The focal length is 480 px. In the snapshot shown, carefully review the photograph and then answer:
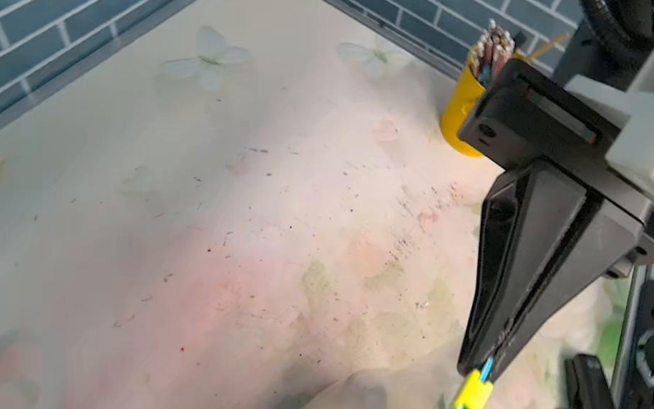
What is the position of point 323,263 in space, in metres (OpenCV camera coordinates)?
(0.002, 0.060, 0.549)

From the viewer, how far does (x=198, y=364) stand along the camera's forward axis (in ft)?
1.61

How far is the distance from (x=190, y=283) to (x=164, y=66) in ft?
0.93

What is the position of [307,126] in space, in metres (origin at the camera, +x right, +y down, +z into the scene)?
(-0.021, -0.095, 0.636)

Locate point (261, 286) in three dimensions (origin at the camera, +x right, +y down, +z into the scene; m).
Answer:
(-0.061, 0.077, 0.531)

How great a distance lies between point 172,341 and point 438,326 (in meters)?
0.26

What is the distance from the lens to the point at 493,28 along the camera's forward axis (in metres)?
0.50

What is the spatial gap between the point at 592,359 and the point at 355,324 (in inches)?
9.98

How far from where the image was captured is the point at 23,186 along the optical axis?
0.56m

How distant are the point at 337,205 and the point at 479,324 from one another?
41.0 cm

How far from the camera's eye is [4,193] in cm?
55.6

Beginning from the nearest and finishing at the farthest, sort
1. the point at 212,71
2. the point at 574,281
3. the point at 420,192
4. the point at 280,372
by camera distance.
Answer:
the point at 574,281 → the point at 280,372 → the point at 420,192 → the point at 212,71

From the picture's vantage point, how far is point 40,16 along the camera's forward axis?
0.59m

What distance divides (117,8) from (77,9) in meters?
0.06

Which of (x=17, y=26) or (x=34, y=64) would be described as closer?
(x=17, y=26)

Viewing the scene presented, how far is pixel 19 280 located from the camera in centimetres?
51.7

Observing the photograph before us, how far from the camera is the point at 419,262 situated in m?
0.56

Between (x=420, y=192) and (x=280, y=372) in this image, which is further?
(x=420, y=192)

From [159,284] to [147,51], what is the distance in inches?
11.88

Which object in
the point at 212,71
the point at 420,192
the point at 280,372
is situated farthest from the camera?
the point at 212,71

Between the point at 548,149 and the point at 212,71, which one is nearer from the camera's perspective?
the point at 548,149

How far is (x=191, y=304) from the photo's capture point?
20.37 inches

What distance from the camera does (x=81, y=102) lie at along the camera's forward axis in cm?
61.8
